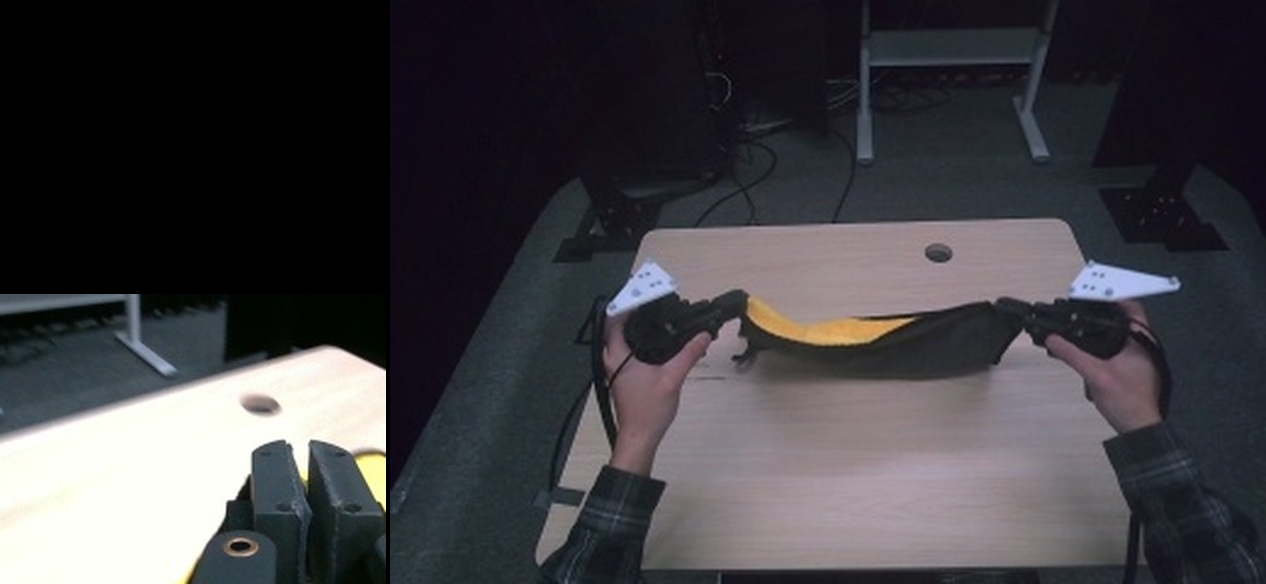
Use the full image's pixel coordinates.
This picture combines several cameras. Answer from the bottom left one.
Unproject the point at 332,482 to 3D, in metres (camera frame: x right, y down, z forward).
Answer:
(0.028, 0.009, 0.084)

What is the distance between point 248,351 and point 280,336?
0.380 metres

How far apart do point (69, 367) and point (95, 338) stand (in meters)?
0.360

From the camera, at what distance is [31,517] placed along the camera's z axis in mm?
382

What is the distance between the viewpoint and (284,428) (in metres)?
0.501

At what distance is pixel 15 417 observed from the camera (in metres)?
1.825

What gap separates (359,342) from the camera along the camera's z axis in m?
1.157

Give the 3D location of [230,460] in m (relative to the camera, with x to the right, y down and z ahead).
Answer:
(0.040, 0.023, 0.449)

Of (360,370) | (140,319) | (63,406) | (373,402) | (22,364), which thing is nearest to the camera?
(373,402)

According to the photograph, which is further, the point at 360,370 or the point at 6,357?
the point at 6,357

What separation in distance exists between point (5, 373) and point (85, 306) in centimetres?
71.2

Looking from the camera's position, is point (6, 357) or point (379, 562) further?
point (6, 357)

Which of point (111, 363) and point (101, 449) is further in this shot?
point (111, 363)

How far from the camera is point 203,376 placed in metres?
2.165

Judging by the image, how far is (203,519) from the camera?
1.250 feet

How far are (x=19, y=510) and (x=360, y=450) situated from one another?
13.67 inches

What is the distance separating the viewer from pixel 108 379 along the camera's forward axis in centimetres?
211.0

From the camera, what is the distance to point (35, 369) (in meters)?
2.165

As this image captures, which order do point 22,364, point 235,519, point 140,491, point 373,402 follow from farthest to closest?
point 22,364, point 373,402, point 140,491, point 235,519

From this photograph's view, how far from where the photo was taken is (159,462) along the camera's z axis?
445 mm

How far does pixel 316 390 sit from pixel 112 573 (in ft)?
1.232

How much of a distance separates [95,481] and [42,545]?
0.081 m

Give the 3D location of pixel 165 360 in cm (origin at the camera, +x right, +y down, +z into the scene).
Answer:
(-13.3, -39.7, 227.6)
